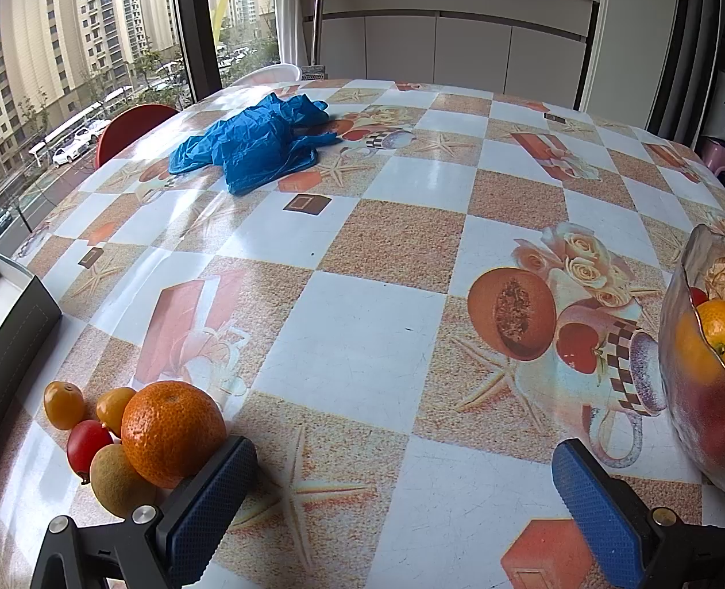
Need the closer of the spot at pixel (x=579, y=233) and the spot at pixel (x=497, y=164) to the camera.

spot at pixel (x=579, y=233)

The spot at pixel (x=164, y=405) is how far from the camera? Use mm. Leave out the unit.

93

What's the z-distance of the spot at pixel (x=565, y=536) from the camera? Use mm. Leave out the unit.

79

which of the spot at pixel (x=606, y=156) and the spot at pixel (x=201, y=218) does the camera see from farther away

spot at pixel (x=606, y=156)

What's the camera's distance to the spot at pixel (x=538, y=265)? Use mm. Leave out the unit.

163

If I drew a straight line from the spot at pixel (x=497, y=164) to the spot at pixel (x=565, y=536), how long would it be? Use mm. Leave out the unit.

242

